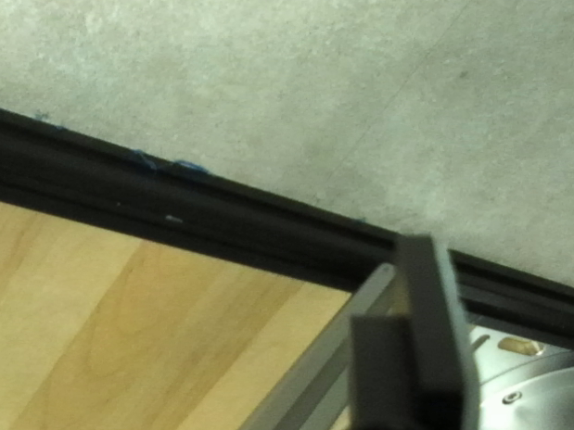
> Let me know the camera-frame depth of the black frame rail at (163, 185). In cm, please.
31.5 centimeters.
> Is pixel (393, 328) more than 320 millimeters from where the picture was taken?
Nope.
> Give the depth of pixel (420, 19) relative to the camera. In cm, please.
31.2 centimeters.
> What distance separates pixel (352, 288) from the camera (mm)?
367 millimeters.
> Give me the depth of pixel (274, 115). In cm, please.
32.4 centimeters.
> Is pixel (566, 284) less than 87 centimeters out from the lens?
Yep.
